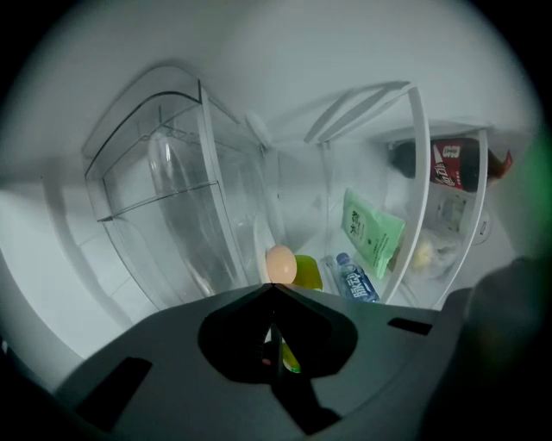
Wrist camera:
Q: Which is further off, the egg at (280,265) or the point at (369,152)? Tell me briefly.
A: the point at (369,152)
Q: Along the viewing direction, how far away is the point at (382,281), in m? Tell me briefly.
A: 0.301 m.
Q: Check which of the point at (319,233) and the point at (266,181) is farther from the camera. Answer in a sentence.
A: My answer is the point at (319,233).
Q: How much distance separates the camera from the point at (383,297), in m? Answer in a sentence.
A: I'd estimate 0.257 m.
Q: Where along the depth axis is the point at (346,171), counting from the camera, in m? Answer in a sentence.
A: It's roughly 0.319 m from the lens.
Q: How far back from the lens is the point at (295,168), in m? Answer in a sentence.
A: I'd estimate 0.326 m.
